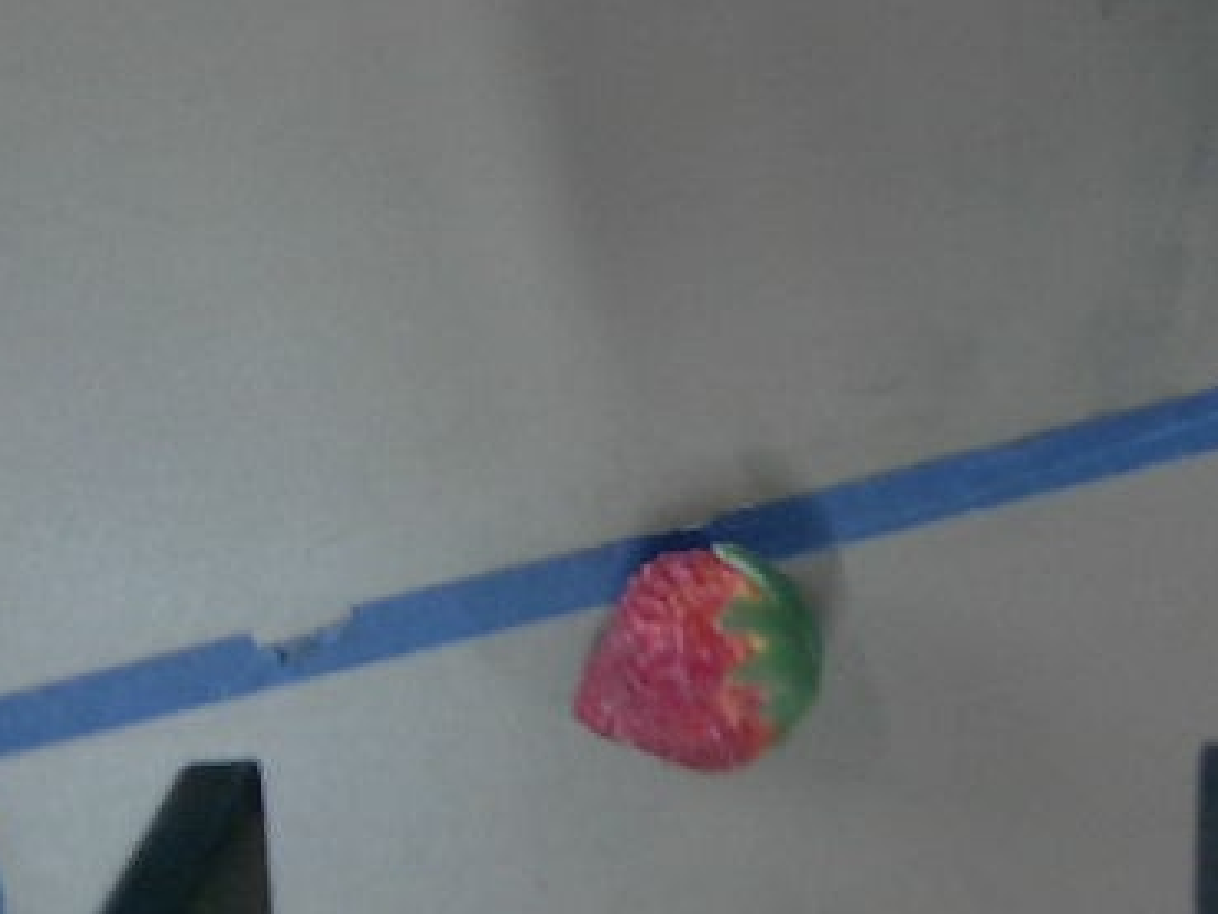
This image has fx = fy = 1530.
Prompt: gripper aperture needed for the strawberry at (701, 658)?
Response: ~3.2 cm

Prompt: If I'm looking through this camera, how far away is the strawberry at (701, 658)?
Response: ~21.9 cm

